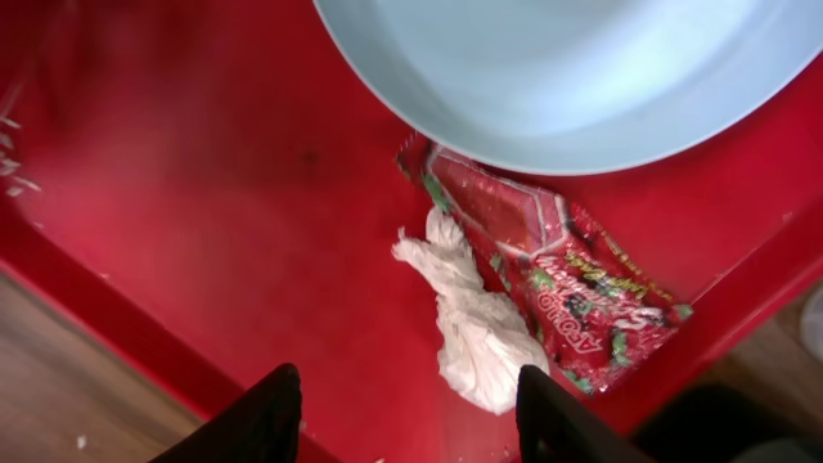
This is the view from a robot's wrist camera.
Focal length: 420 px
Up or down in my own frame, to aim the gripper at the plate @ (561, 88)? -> up
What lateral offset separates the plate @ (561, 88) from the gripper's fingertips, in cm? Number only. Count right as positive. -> 5.7
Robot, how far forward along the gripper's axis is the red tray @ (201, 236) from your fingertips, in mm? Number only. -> 91
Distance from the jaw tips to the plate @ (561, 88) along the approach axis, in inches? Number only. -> 3.7
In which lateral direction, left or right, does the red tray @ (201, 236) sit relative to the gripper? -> left
